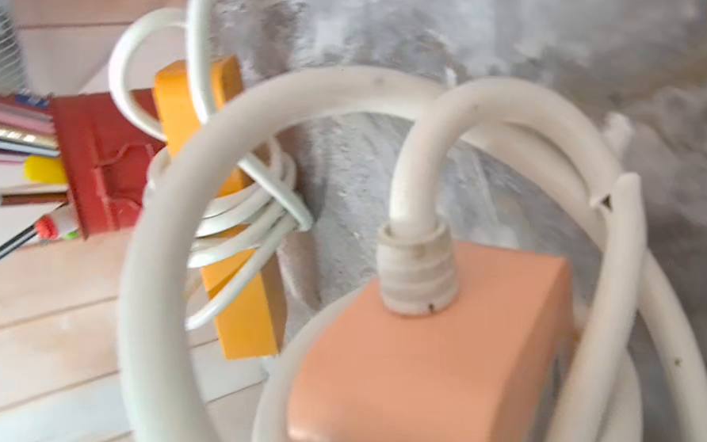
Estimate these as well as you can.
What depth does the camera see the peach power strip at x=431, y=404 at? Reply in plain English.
Somewhere near 2.6 inches.
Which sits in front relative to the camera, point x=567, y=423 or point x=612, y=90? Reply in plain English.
Point x=567, y=423 is the nearer one.
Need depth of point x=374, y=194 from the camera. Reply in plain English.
About 8.9 inches.
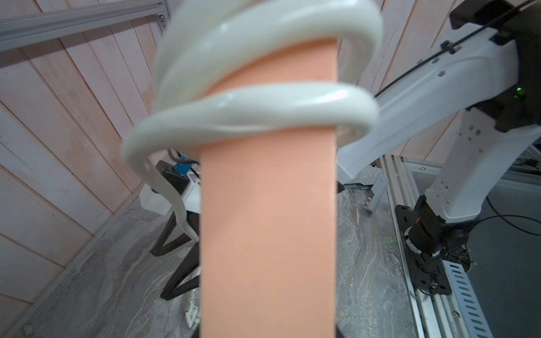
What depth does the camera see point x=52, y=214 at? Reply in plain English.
Somewhere near 15.2 inches.
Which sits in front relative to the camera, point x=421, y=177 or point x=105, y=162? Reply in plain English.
Point x=105, y=162 is the nearer one.
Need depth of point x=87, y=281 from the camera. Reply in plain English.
About 15.6 inches.
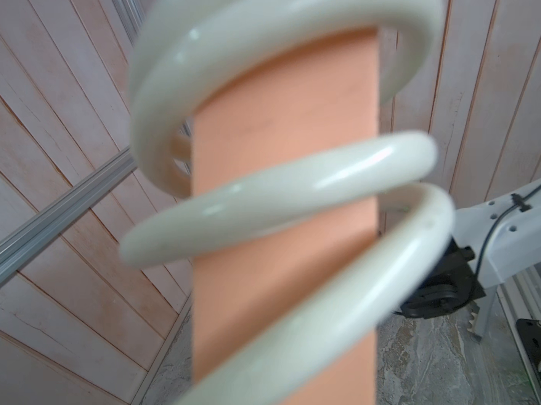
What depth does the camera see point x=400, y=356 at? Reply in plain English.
Somewhere near 18.5 inches.
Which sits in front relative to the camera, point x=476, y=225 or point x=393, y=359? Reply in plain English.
Point x=476, y=225 is the nearer one.
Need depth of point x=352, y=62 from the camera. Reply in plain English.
About 2.0 inches.
